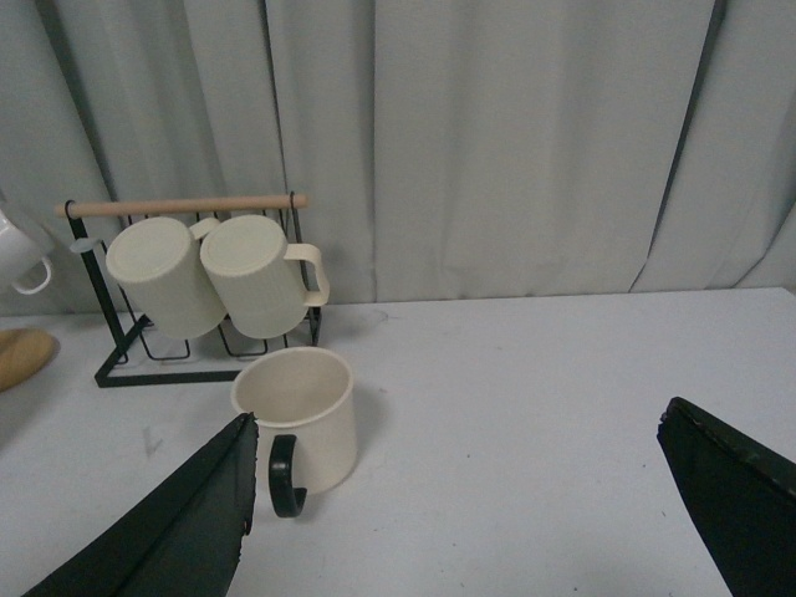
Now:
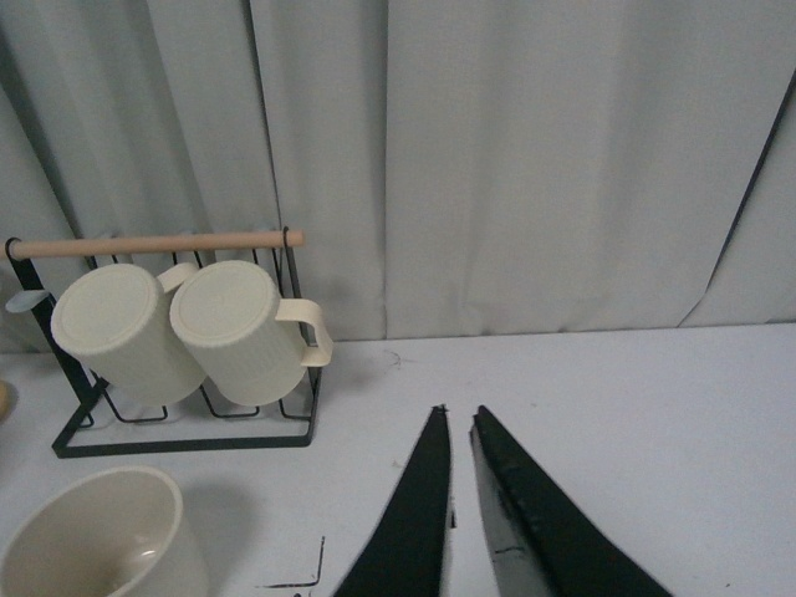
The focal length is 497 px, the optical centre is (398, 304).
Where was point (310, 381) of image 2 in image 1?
[310, 330]
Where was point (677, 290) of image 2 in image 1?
[623, 256]
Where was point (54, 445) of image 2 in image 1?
[96, 376]
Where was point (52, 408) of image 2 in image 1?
[88, 354]
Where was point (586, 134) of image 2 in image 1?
[537, 119]
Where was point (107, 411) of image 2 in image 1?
[140, 350]
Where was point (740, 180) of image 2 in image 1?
[665, 159]
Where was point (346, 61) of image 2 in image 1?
[342, 58]
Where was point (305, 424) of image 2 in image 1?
hidden
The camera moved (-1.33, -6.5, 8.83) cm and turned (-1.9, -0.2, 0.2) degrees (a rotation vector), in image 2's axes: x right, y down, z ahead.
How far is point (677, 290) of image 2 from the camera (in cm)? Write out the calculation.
Same point in image 1: (623, 256)
Lens distortion: small
Corrected for the turn = (623, 256) rotated by (1.9, 0.2, -0.2) degrees = (626, 238)
Disparity in y = 238 - 290 = -52 px
Pixels from centre = 238 - 304 = -66 px
Depth = (focal length * move down - pixels from centre * move ahead) / disparity = (497 * (-6.5) - (-66) * 8.83) / (-52) = (-3230.5 - (-582.78)) / (-52) = -2647.72 / (-52) = 50.9 cm
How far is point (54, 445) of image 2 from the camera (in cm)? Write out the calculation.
Same point in image 1: (96, 376)
Lens distortion: small
Corrected for the turn = (96, 376) rotated by (1.9, 0.2, -0.2) degrees = (100, 360)
Disparity in y = 360 - 445 = -85 px
Pixels from centre = 360 - 304 = 56 px
Depth = (focal length * move down - pixels from centre * move ahead) / disparity = (497 * (-6.5) - 56 * 8.83) / (-85) = (-3230.5 - 494.48) / (-85) = -3724.98 / (-85) = 43.8 cm
